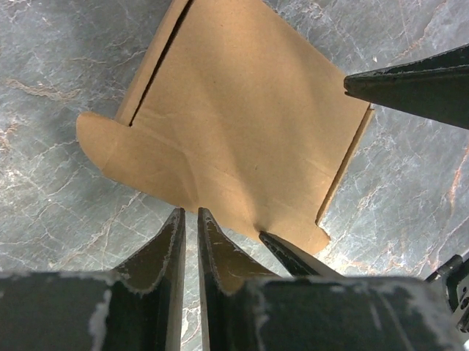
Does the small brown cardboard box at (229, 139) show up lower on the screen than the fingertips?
no

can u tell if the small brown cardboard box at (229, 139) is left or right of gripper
right

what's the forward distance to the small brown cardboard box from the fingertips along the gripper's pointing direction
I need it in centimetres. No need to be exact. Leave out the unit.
3

